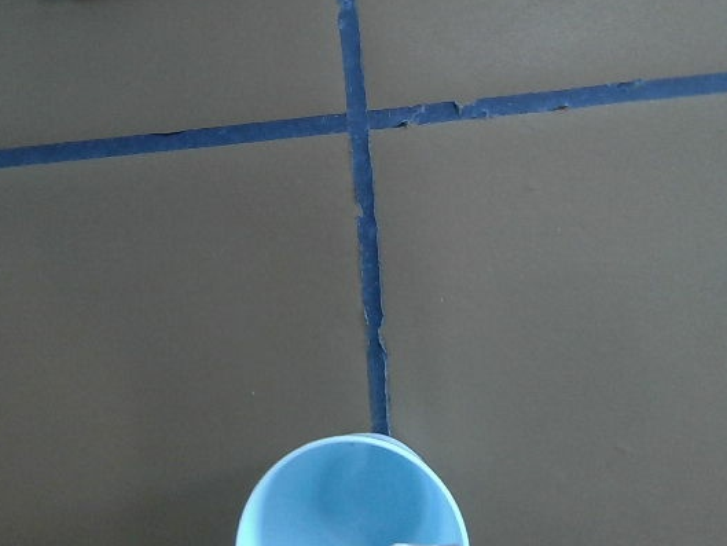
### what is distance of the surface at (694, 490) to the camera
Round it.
Approx. 28 centimeters

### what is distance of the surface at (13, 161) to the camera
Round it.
Approx. 33 centimeters

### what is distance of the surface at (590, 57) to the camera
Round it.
Approx. 31 centimeters

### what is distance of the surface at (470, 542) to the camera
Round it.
Approx. 29 centimeters

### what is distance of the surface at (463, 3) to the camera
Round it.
Approx. 31 centimeters

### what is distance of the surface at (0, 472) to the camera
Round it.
Approx. 31 centimeters

